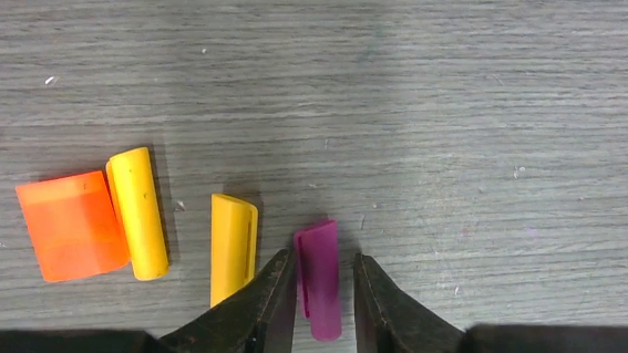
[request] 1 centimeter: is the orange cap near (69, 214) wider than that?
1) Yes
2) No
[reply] 1
